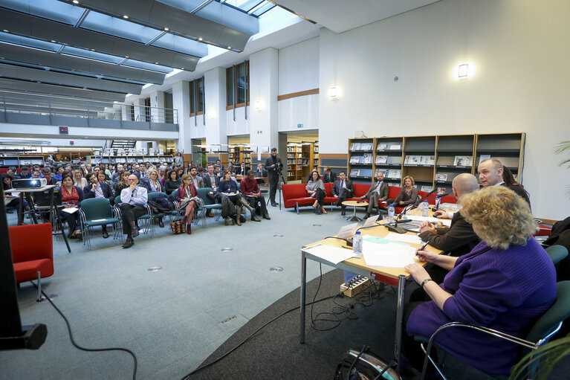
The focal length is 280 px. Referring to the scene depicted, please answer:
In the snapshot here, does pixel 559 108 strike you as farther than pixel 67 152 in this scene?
No

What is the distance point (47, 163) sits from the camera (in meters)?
11.8

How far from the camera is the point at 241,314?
2.64 meters

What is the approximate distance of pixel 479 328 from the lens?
1.32m

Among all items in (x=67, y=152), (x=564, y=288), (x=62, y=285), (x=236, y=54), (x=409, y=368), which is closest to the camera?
(x=564, y=288)

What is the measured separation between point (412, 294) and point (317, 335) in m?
0.85

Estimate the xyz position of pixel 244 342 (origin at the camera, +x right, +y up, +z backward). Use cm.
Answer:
(-33, -123, -225)

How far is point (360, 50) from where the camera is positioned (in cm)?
831

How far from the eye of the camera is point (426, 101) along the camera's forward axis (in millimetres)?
7242

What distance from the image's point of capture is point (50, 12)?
8328 mm

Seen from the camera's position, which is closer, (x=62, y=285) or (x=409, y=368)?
(x=409, y=368)

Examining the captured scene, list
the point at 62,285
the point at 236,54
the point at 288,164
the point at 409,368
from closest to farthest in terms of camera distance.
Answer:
the point at 409,368 → the point at 62,285 → the point at 236,54 → the point at 288,164

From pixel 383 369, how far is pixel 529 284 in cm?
85

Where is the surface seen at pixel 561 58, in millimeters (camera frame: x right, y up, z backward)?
(5440, 2588, -5500)

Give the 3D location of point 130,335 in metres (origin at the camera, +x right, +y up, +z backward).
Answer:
(-1.31, -1.23, -2.37)

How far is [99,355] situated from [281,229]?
12.8 feet

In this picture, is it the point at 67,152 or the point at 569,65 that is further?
the point at 67,152

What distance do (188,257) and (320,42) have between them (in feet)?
26.6

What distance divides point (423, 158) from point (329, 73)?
4.09m

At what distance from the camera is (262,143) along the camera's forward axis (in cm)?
1156

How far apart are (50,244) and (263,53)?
33.3 ft

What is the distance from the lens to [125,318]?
102 inches

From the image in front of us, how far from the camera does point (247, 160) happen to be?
43.3 feet
